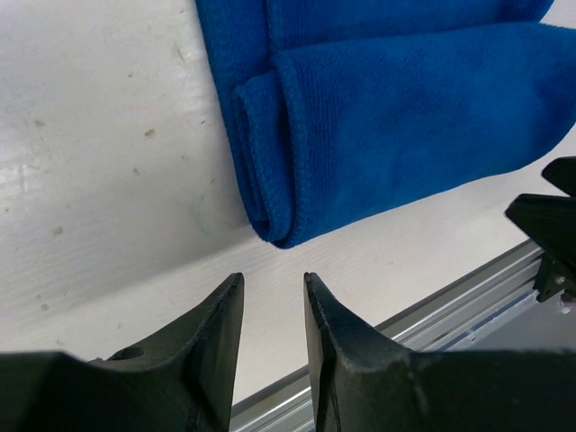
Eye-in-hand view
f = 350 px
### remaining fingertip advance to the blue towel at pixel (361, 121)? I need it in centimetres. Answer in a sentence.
Along where the gripper points, the separation between its tips and the blue towel at pixel (361, 121) is 2.8 cm.

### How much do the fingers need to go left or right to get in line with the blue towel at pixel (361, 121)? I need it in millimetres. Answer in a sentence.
For the fingers to line up with the blue towel at pixel (361, 121), the hand should shift 32 mm right.

